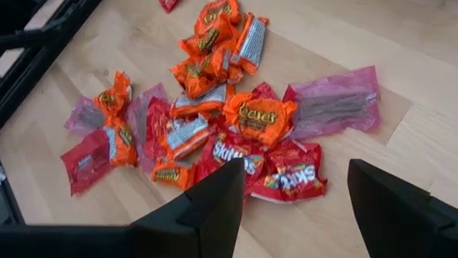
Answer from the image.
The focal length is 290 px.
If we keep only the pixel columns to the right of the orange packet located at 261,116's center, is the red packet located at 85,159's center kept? no
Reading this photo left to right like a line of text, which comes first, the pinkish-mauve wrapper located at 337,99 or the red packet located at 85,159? the red packet
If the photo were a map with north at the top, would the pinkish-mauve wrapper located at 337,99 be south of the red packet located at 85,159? no
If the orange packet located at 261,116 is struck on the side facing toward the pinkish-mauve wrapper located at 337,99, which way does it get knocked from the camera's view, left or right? left
